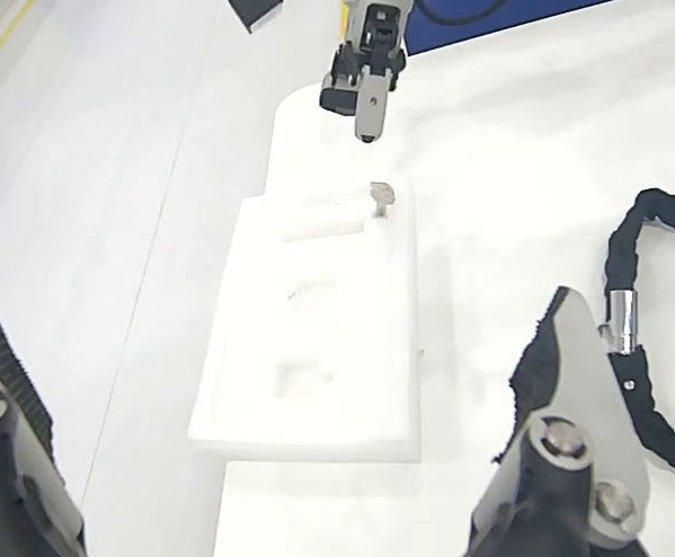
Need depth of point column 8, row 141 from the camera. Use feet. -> 7.9 feet
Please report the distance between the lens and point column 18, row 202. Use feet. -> 6.7 feet
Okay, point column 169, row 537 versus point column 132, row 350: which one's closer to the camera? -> point column 169, row 537
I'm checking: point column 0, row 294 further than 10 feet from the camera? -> no
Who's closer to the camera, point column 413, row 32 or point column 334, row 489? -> point column 334, row 489
